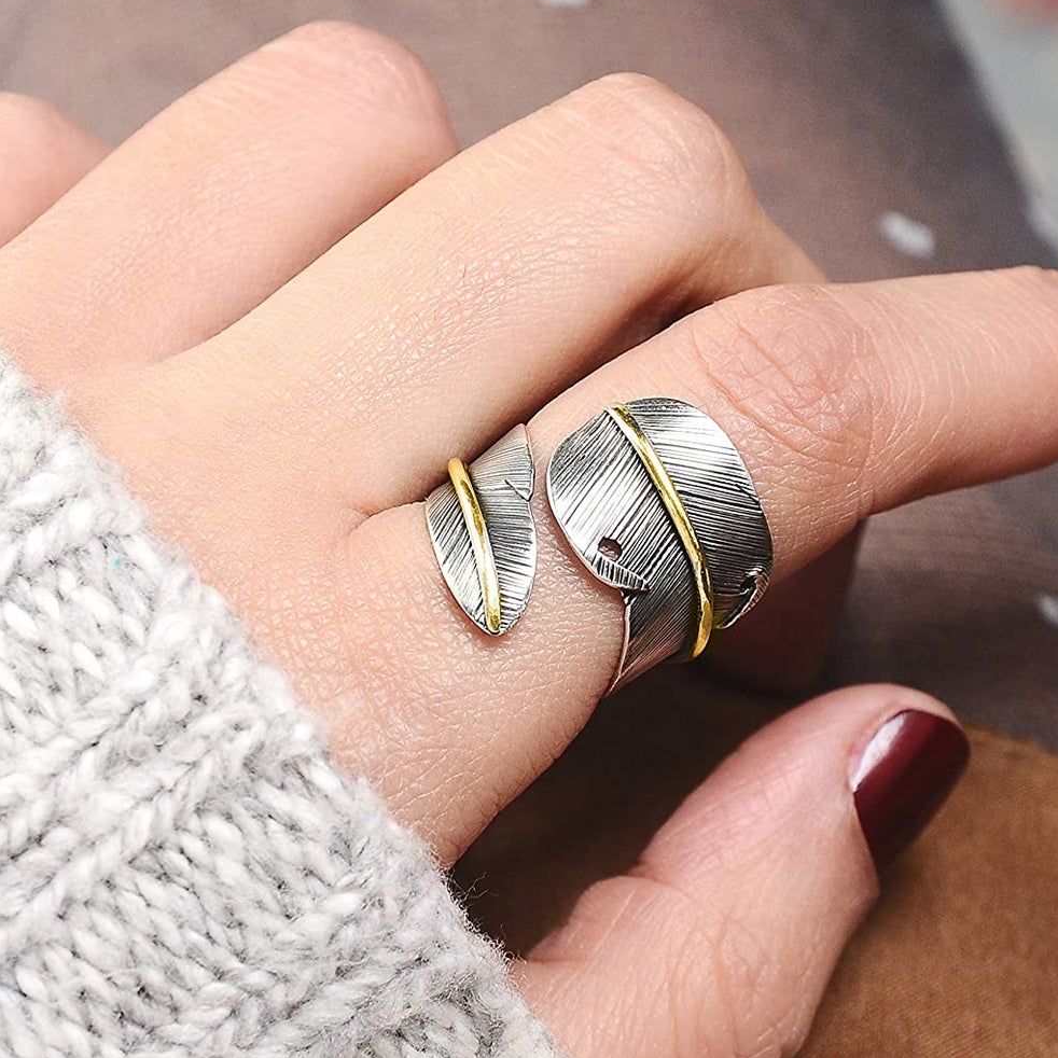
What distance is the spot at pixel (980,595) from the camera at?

211 millimetres

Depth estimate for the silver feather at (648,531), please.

164 millimetres

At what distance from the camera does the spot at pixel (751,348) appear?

172 millimetres

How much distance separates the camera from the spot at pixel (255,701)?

153 millimetres

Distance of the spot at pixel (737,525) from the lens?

166 millimetres

